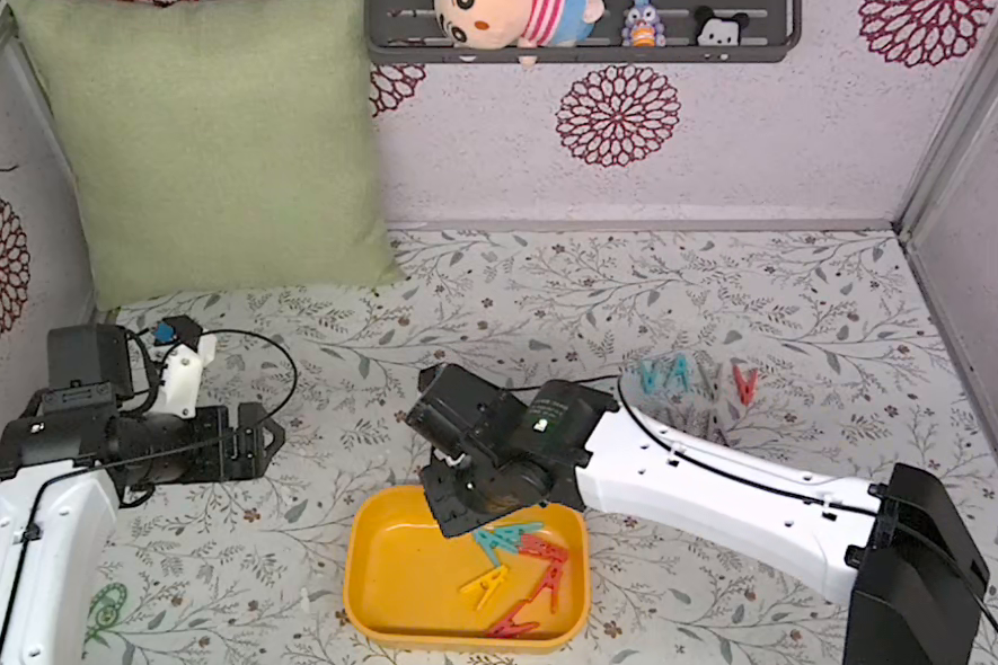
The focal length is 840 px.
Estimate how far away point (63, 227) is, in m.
1.119
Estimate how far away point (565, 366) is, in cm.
109.2
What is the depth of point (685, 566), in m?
0.916
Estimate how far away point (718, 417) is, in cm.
103.2
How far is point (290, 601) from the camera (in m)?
0.891
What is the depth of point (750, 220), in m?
1.285
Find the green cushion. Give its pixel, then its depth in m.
(270, 102), 0.967 m
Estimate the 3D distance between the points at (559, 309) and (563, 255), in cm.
10.0
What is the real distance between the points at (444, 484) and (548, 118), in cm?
61.0
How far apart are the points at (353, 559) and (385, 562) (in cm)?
7.6
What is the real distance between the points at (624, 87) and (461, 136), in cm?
23.2
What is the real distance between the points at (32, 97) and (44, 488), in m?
0.727
